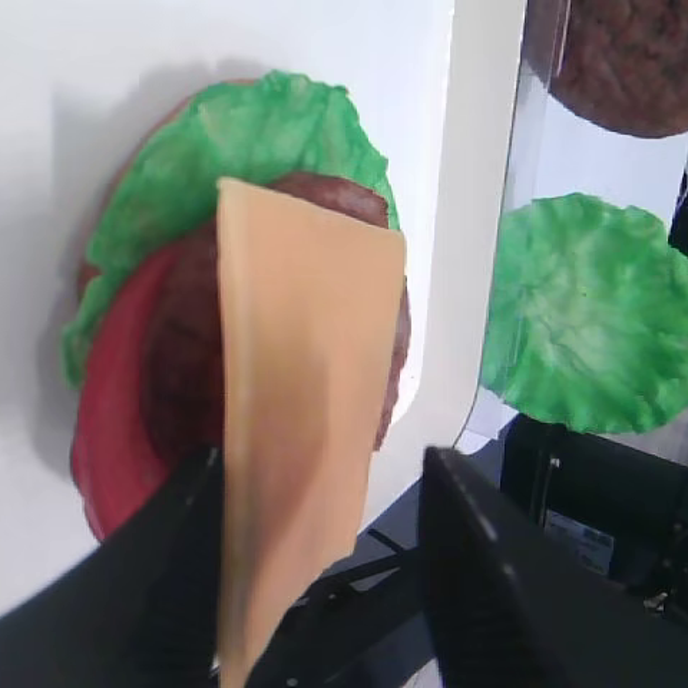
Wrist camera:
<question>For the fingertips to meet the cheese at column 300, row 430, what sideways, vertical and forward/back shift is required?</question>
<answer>Left: 0.005m, then up: 0.000m, then forward: 0.014m.</answer>
